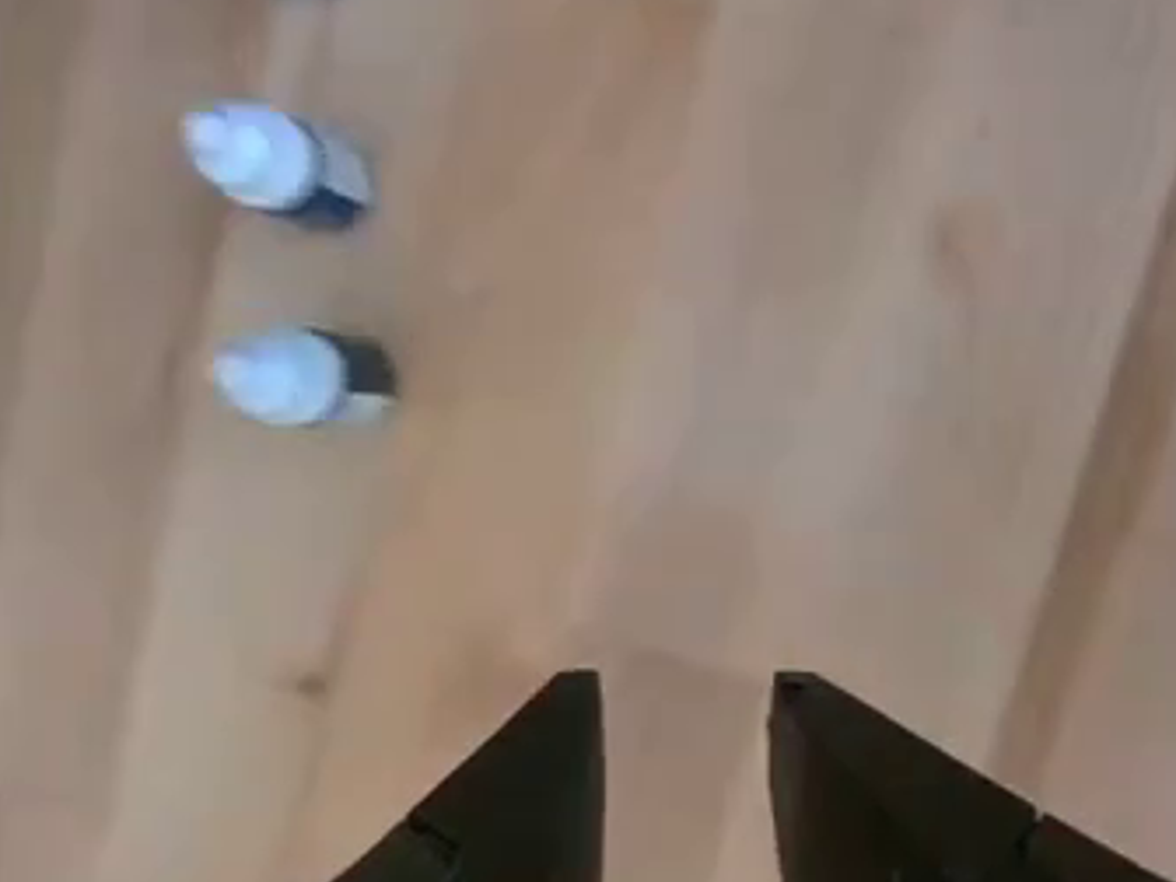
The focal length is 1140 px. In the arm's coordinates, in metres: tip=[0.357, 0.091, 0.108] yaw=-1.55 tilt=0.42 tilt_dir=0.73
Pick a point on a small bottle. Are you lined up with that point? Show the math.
Small bottle: pixel (274, 159)
Spot straight below the gripper: (824, 617)
Error right in the image ~ -0.093 m
Error up in the image ~ 0.082 m
Image right, in the arm's axes = (cos(yaw), sin(yaw)) = (cos(-1.55), sin(-1.55)) = (0.021, -1.000)
Image up, in the arm's axes = (-sin(yaw), cos(yaw)) = (1.000, 0.021)
Move = error right * image right + error up * image up = -0.093 * (0.021, -1.000) + 0.082 * (1.000, 0.021) = (0.080, 0.095) m
Goal = tip + move = (0.357, 0.091) + (0.080, 0.095) = (0.437, 0.186) m
Length of the move = sqrt(0.080**2 + 0.095**2) = 0.124 m
Lined up (within 0.02 m)? 0.124 >= 0.02, so no
